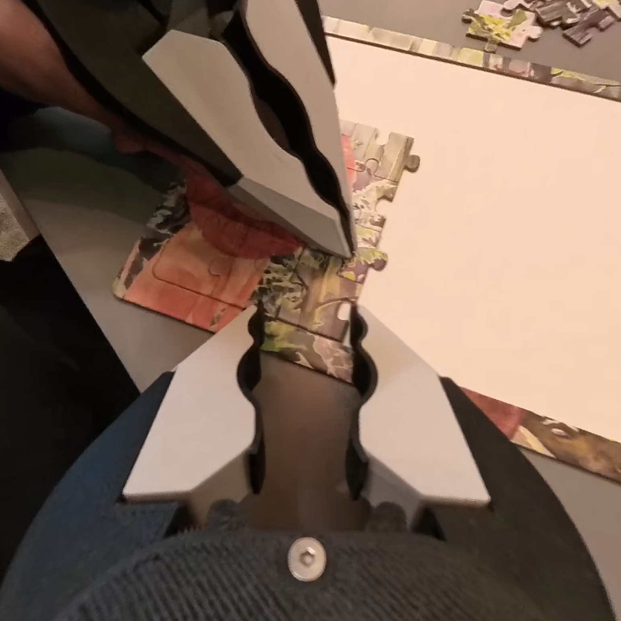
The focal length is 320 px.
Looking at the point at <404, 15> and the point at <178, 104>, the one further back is the point at <404, 15>.
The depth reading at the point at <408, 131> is 19.5cm.
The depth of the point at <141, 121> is 10.1cm.
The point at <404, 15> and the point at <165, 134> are 21.2cm apart.
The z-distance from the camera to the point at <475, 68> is 21.0cm.
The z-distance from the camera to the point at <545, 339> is 15.2cm.
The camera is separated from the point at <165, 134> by 10.3cm.
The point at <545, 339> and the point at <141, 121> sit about 18.2cm from each other.
